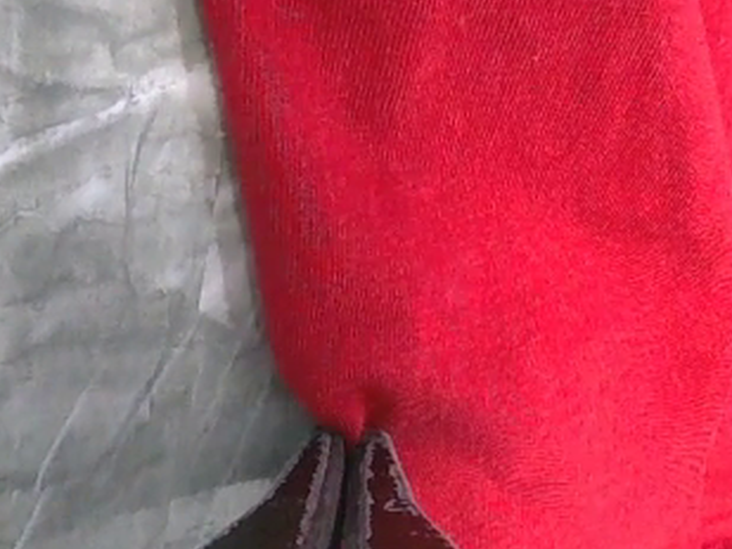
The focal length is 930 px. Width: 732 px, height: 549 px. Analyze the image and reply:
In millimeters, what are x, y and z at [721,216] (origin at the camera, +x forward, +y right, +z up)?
(157, 61, 10)

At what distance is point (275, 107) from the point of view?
11.9cm

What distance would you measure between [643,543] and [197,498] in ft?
0.337

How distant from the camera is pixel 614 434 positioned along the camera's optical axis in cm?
17.2

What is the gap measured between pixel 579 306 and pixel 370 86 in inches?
2.24

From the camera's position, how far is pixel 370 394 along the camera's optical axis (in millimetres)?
141

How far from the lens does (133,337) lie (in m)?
0.122

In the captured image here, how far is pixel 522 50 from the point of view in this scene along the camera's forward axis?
5.21 inches

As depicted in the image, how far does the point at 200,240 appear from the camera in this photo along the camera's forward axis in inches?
4.84

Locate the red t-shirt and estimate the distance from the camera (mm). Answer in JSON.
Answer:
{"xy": [536, 119], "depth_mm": 139}

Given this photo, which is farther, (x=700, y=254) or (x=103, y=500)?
(x=700, y=254)

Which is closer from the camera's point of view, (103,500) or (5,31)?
(5,31)

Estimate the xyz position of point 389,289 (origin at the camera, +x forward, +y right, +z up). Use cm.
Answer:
(13.4, 0.4, -0.2)

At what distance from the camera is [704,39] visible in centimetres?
15.9

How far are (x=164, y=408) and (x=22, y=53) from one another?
0.051 m

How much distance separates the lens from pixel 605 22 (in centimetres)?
13.4

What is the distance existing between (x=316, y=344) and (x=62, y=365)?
0.036m

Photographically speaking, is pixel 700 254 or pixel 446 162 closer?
pixel 446 162
